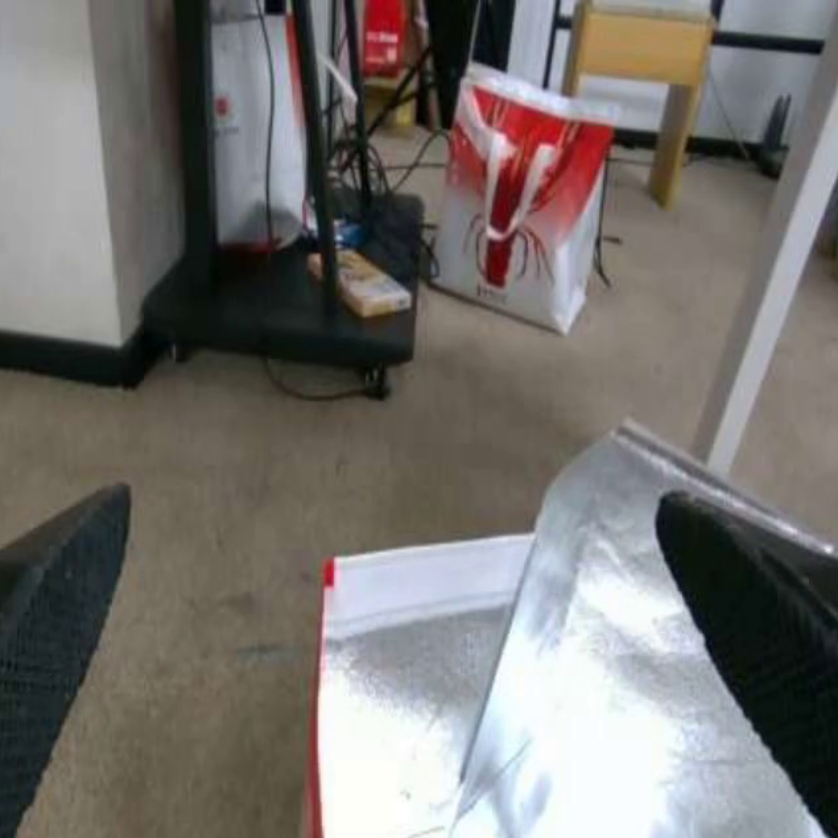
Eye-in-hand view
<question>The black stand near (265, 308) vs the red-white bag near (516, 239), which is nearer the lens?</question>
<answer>the black stand</answer>
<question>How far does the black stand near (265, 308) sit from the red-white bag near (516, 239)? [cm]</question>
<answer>48.9 cm</answer>
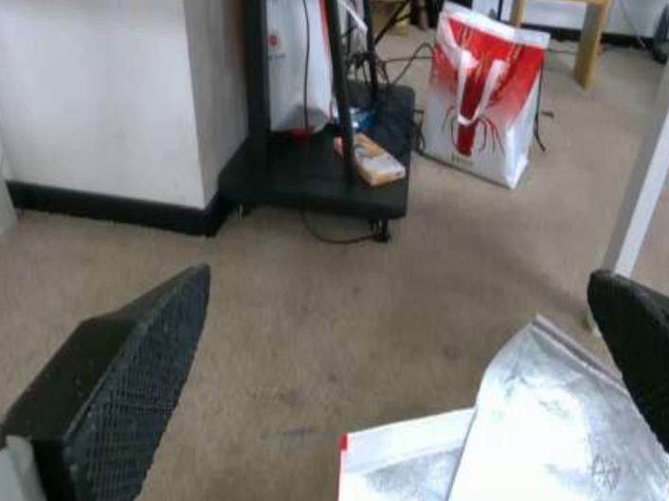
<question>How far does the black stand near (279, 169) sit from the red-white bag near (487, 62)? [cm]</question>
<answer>56.6 cm</answer>
